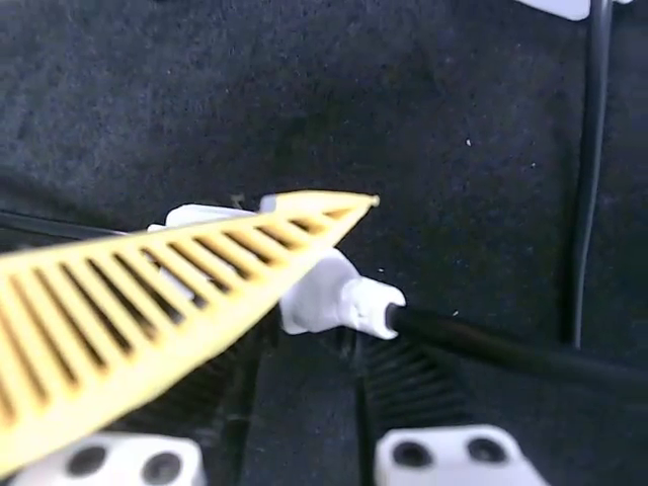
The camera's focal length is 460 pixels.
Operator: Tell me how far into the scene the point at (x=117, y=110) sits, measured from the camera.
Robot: It's roughly 148 mm from the lens.
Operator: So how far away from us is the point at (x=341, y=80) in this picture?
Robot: The depth is 144 mm.
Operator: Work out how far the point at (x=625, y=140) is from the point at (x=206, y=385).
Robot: My estimate is 142 mm.
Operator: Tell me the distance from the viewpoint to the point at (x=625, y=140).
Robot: It's about 144 mm away.
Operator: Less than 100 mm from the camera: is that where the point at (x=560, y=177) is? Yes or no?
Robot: No.
